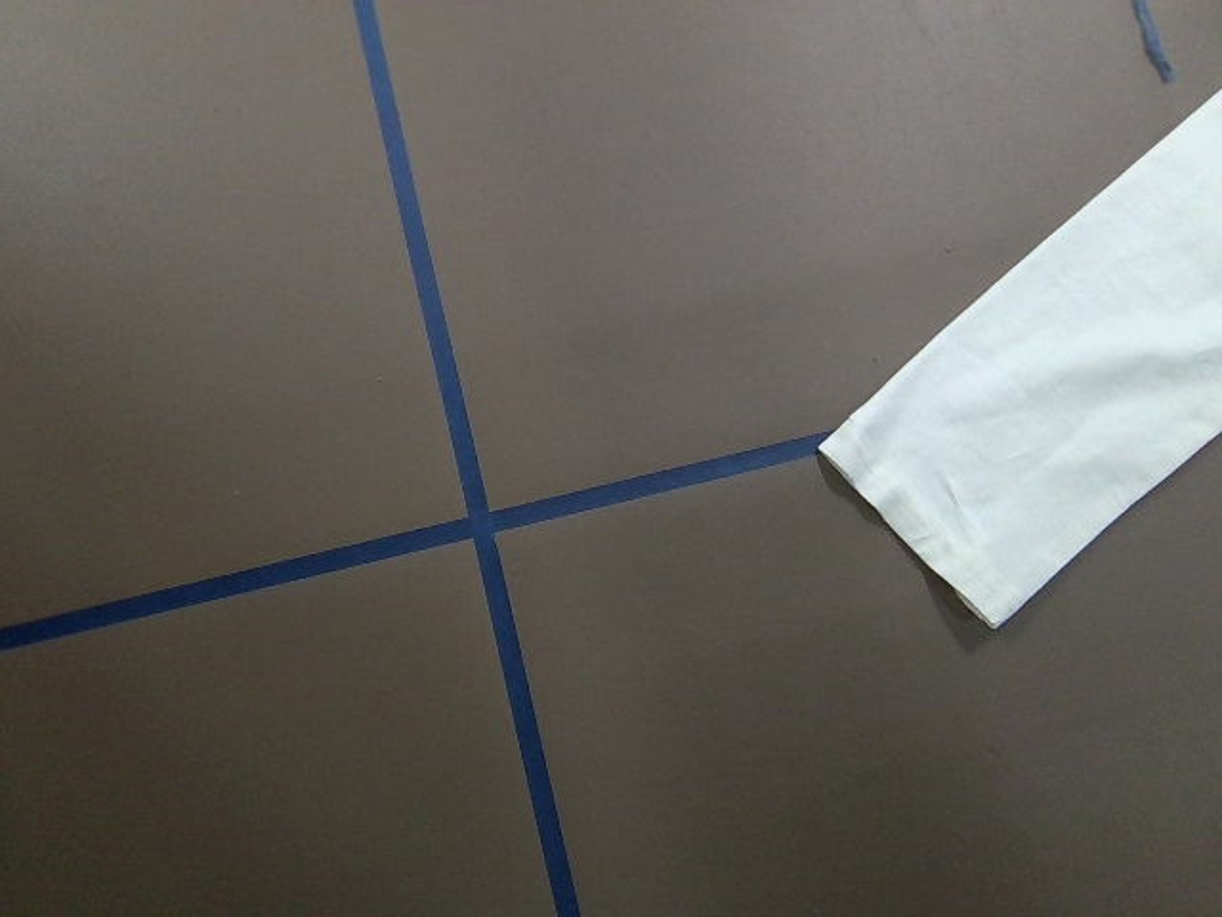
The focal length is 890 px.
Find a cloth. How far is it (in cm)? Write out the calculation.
Pixel: (1072, 390)
Edge pixels: (1016, 267), (1186, 459)
Size in the image = √((1186 − 1016)² + (459 − 267)²) = 256 px
Physical size ≈ 12.6 cm
Depth = focal length × physical size / size in the image = 890 × 12.6 / 256 = 43.8 cm
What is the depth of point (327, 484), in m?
0.41
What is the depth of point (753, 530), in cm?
42.0
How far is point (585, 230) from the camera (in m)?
0.44
